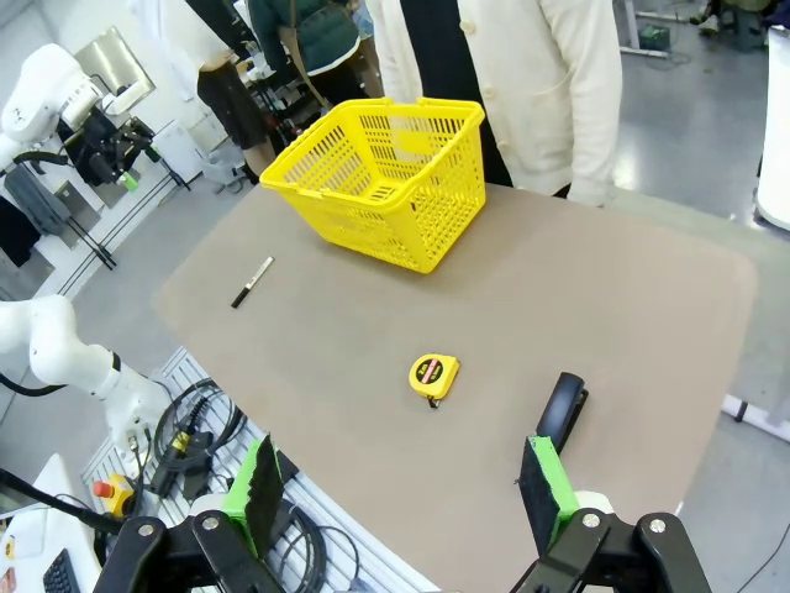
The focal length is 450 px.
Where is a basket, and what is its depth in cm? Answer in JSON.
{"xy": [383, 176], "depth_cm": 90.8}
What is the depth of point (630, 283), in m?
0.550
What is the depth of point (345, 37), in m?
1.774
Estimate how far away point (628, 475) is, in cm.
42.4
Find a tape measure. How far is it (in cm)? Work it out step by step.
Pixel: (432, 376)
Edges: (419, 394), (445, 355)
Span in the image = sqrt((445 - 419)**2 + (394 - 355)**2) = 47 px
Real span ~ 6.2 cm
Distance = focal length * real span / span in the image = 450 * 6.2 / 47 = 59.4 cm
